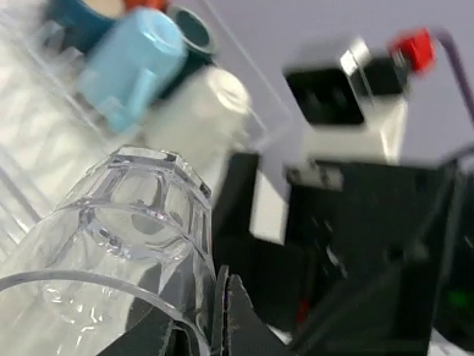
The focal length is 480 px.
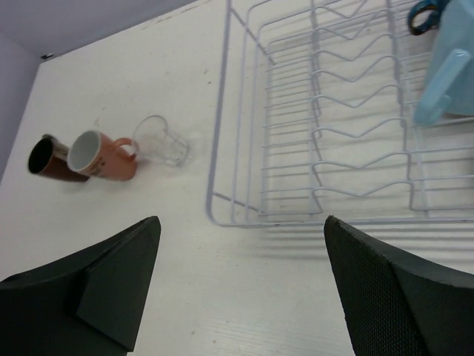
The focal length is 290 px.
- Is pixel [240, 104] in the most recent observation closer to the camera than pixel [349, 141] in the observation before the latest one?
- No.
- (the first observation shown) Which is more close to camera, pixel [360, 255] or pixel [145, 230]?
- Pixel [145, 230].
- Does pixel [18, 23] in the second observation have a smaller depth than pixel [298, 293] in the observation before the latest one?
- No.
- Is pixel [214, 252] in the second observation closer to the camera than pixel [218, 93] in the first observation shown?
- Yes.
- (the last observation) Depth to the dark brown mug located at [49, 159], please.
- 0.494 metres.
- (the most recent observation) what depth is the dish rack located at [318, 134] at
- 0.370 metres.
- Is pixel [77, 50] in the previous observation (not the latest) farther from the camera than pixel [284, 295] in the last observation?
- Yes.
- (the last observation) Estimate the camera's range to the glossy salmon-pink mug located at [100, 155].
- 0.418 metres.
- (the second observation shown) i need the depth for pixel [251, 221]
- 0.375 metres.
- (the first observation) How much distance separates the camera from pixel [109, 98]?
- 0.525 metres.
